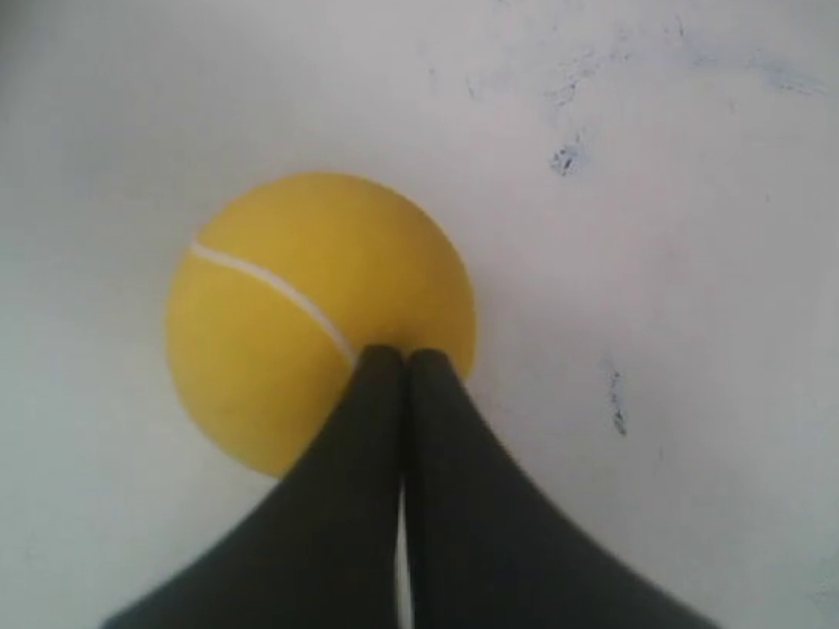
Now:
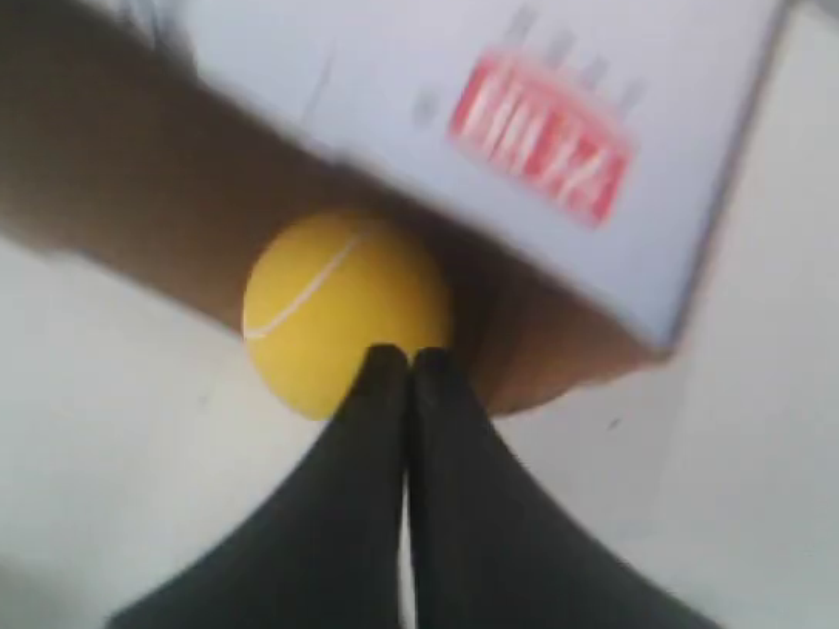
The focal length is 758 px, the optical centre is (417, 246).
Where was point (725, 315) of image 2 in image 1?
out of view
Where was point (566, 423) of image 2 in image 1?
out of view
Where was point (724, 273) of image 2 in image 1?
out of view
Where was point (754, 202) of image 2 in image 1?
out of view
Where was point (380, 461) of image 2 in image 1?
on the gripper
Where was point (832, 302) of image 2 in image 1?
out of view
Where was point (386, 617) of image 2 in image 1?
on the gripper
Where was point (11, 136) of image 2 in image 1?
out of view
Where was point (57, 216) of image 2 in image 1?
out of view
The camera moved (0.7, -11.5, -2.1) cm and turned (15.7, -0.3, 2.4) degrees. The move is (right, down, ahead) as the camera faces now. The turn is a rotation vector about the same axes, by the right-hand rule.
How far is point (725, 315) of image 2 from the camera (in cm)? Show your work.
In image 1: out of view, so can't triangulate
Estimated depth ≈ 30.5 cm
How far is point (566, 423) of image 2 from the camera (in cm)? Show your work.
In image 1: out of view, so can't triangulate
Estimated depth ≈ 27.2 cm
